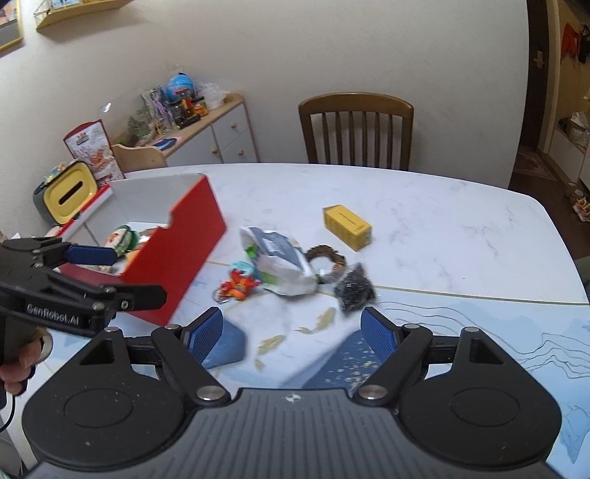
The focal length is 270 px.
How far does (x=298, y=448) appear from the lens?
0.04 metres

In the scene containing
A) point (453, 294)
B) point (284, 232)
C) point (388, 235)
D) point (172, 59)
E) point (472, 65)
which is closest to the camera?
point (453, 294)

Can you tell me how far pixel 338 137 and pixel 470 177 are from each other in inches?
25.71

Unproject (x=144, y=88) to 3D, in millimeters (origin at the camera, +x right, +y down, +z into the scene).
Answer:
(-656, -699, 947)

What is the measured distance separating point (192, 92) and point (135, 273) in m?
1.09

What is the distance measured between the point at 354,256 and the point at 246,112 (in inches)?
42.07

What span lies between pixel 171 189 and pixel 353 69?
2.965 ft

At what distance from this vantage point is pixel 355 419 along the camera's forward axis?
4.8 centimetres

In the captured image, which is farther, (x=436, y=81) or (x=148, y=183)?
(x=436, y=81)

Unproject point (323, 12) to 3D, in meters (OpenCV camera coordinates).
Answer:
(0.120, -0.905, 0.780)

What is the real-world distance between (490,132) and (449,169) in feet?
0.91

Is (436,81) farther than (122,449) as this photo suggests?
Yes

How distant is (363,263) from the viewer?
36.2 cm

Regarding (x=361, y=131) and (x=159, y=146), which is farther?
(x=361, y=131)

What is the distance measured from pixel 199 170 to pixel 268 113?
2.212ft

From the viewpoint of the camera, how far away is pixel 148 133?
0.89 m

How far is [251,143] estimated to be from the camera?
1.26 meters

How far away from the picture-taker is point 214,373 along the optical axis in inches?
10.90

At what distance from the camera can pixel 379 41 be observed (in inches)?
31.76

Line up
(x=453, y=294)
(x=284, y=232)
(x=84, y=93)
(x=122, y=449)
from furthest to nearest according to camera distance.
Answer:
(x=84, y=93) → (x=284, y=232) → (x=453, y=294) → (x=122, y=449)

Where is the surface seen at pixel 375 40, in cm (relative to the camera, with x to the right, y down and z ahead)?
(31.7, -79.0, 80.9)

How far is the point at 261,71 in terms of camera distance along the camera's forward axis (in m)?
1.03

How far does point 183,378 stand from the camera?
0.198 feet
